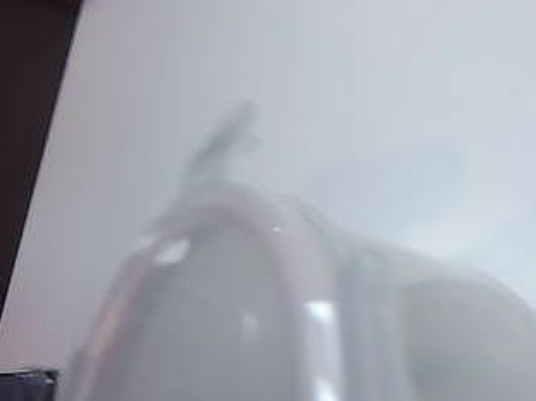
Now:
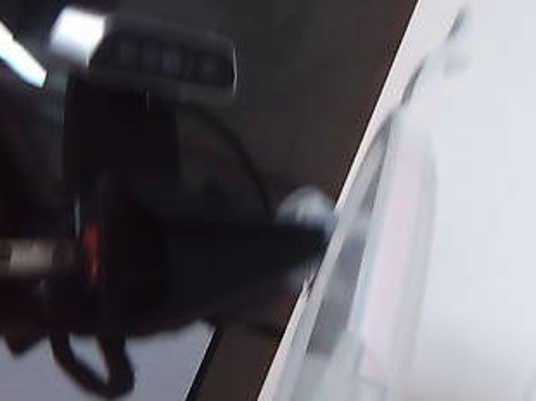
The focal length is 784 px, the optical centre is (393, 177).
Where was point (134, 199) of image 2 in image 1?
moved
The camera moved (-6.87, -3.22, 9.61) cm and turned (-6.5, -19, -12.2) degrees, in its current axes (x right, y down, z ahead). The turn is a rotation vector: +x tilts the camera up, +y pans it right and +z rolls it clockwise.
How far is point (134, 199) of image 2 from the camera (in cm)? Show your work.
Same point in image 1: it moved, so can't triangulate
Depth ≈ 27.1 cm
